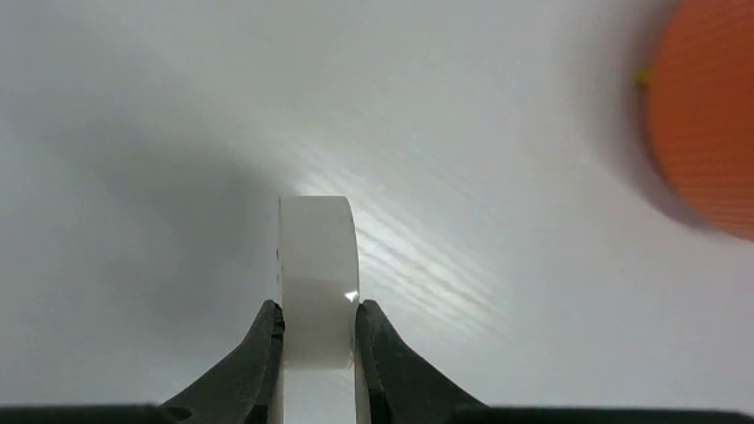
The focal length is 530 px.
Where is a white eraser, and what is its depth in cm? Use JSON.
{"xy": [317, 250], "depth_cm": 14.0}
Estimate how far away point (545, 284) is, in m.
0.27
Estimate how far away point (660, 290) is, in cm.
27.9
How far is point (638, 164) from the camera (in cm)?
27.2
